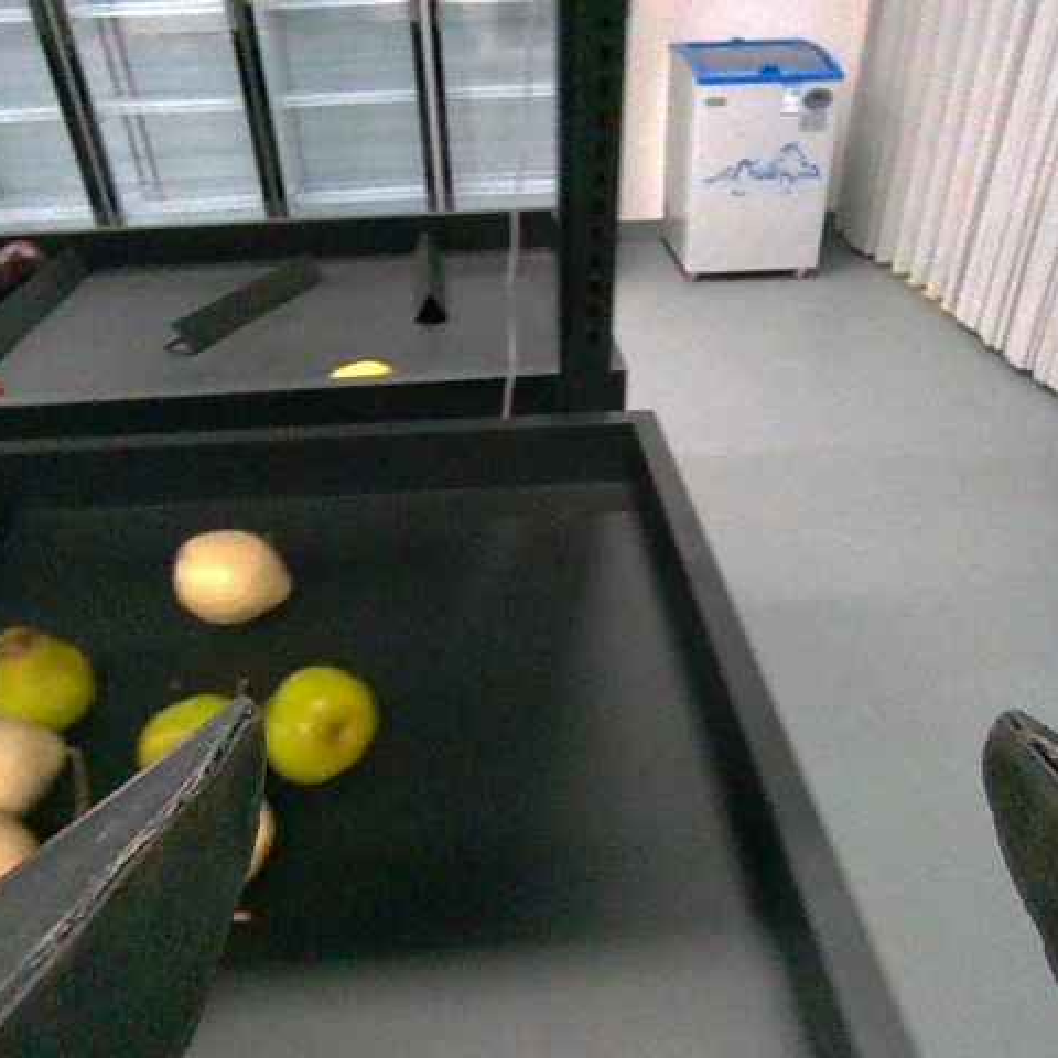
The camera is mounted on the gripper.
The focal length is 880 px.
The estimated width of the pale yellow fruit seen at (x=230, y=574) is 89 mm.
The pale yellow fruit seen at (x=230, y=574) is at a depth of 733 mm.
